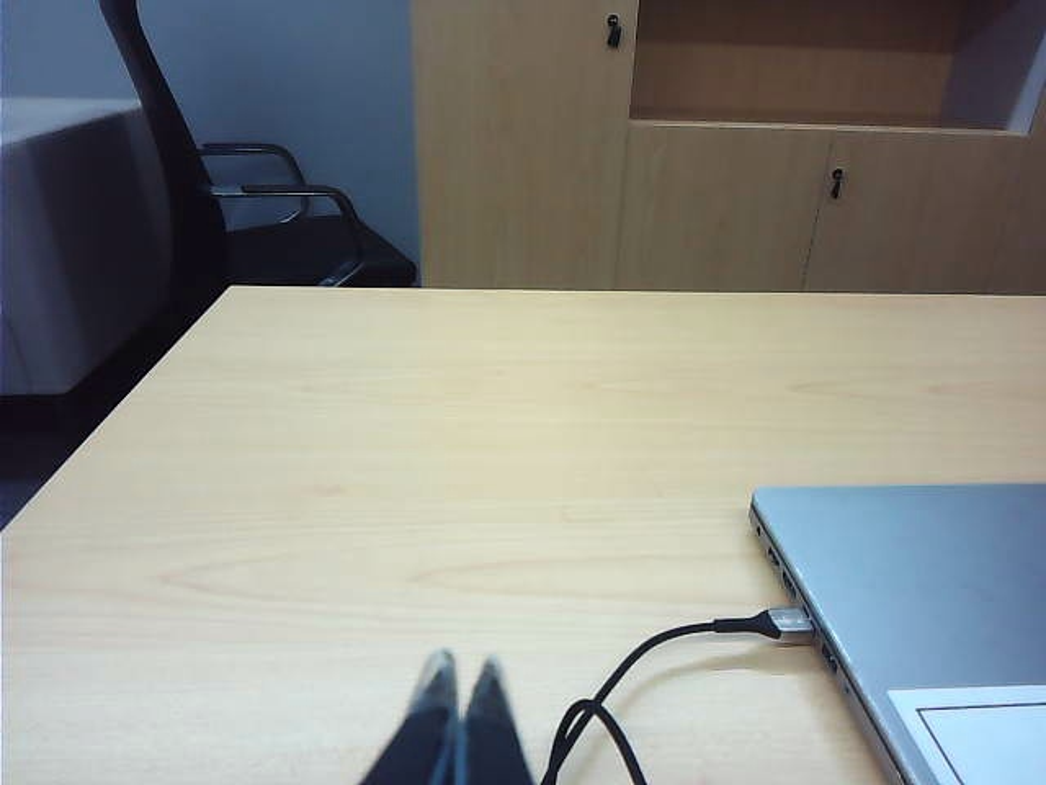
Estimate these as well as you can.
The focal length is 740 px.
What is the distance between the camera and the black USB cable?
312 millimeters
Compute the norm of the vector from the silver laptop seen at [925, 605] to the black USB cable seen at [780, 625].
62 millimeters
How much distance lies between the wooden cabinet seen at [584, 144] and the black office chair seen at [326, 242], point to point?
780 millimeters
